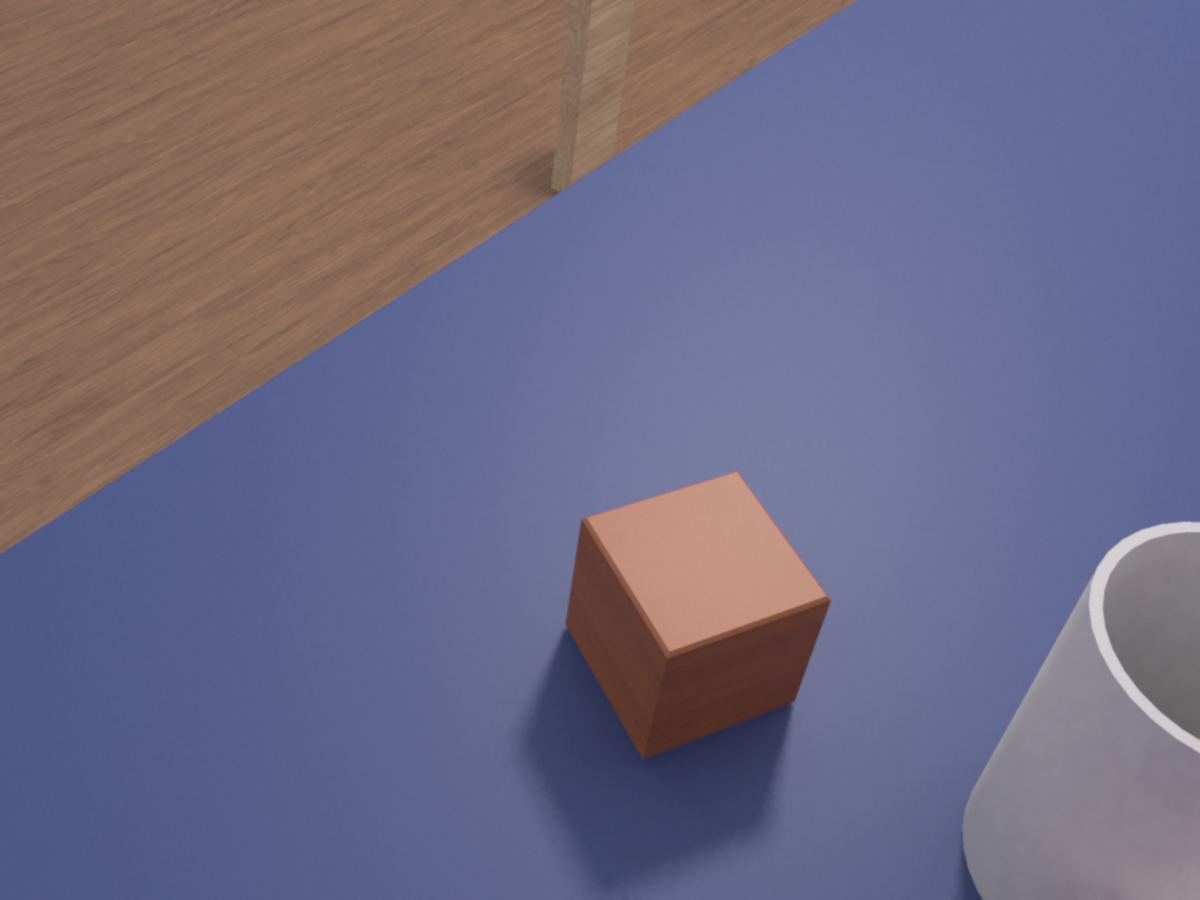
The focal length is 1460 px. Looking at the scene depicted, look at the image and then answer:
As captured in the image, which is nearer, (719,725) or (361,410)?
(719,725)

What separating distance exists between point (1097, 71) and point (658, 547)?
0.414 metres

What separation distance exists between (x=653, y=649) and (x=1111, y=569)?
0.111 m

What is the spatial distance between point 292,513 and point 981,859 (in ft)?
0.719

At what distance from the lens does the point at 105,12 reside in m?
2.229

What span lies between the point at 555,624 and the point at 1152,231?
32.2 cm

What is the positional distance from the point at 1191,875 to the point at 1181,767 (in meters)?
0.037

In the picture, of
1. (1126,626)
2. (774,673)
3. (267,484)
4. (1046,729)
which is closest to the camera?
(1046,729)

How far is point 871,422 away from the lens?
0.495 m

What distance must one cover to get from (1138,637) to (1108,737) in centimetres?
6.3

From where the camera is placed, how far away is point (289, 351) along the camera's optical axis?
69.30 inches

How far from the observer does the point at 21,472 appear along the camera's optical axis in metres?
1.585

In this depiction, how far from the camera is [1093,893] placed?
341mm

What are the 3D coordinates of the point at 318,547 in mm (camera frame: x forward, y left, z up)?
(432, 83, -29)

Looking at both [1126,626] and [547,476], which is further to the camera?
[547,476]

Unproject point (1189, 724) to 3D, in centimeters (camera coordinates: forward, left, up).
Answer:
(38.4, -15.5, -7.2)

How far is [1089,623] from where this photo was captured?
0.319 m

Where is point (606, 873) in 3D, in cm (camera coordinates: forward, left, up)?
(37.0, -0.2, -10.7)

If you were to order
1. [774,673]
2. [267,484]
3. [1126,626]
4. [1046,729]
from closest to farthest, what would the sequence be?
[1046,729]
[1126,626]
[774,673]
[267,484]

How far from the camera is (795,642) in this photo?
0.386 metres

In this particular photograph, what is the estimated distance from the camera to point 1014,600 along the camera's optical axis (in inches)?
17.62

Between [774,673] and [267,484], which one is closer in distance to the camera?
[774,673]

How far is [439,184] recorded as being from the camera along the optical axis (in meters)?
2.022
